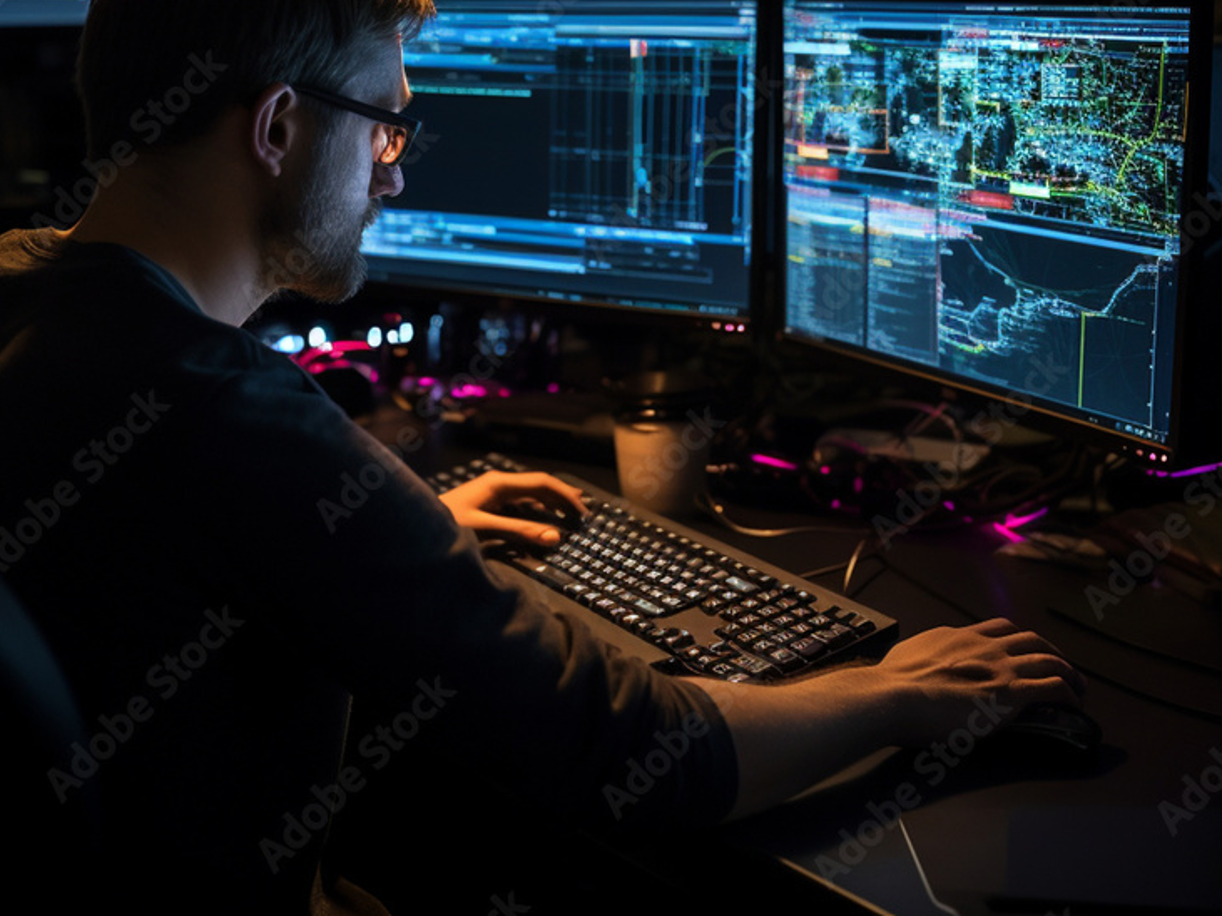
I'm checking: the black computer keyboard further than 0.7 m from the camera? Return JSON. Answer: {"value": true}
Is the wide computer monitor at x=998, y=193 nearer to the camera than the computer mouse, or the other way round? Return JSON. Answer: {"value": "computer mouse"}
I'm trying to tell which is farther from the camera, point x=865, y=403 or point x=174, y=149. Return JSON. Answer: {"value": "point x=865, y=403"}
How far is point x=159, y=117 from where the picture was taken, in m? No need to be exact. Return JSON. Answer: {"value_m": 1.5}
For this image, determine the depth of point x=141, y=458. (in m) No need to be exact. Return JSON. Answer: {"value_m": 1.4}
